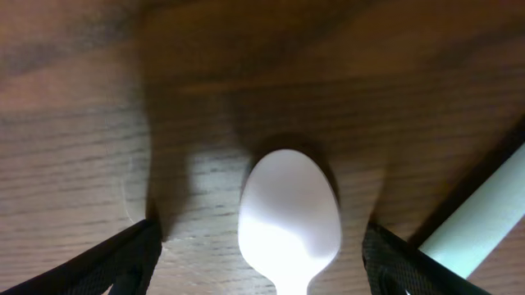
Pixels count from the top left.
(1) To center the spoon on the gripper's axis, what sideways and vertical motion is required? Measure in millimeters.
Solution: Pointing the fingers straight at the spoon calls for a shift of 9 millimetres right and 17 millimetres up.
